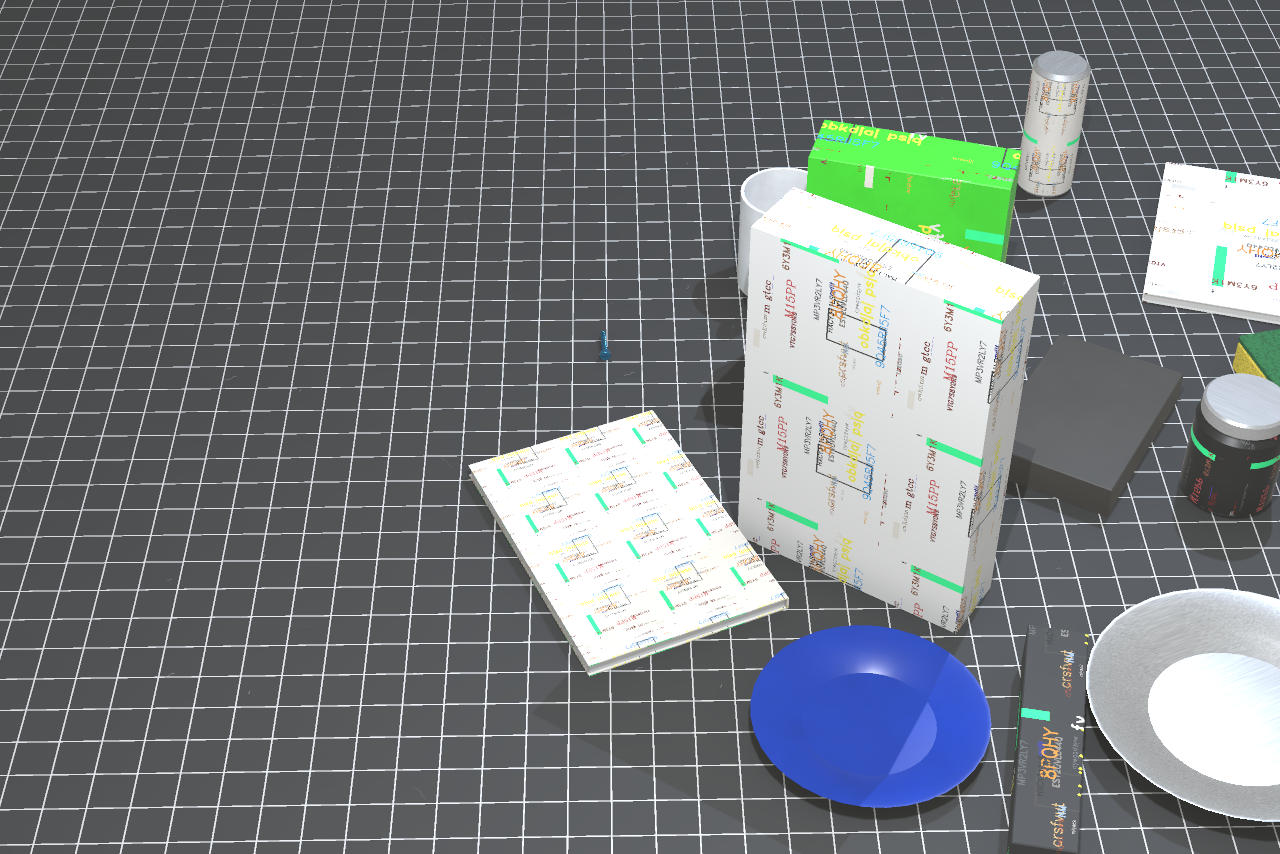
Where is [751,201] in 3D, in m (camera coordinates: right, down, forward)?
(0.100, -0.201, 1.814)

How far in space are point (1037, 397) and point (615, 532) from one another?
375mm

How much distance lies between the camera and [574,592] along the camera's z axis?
5.009 feet

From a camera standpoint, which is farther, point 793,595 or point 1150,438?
point 1150,438

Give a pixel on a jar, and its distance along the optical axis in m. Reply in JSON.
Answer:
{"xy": [1234, 446], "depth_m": 1.555}

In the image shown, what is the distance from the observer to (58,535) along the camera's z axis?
5.215 ft

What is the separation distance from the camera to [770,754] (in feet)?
4.602

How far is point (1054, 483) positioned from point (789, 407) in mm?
267

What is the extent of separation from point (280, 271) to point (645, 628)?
566mm

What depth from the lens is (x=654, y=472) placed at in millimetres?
1629

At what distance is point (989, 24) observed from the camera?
219.2 centimetres

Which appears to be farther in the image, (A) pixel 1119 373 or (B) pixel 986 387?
(A) pixel 1119 373

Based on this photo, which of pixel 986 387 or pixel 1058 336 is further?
pixel 1058 336

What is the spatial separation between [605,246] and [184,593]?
0.548 meters

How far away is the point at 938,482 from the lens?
4.697 feet

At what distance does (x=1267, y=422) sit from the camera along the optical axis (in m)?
1.546

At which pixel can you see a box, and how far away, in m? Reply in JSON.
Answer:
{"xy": [880, 403], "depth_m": 1.421}

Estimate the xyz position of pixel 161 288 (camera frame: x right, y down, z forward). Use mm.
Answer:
(-432, -125, 1833)

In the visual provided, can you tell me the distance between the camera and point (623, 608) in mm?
1514
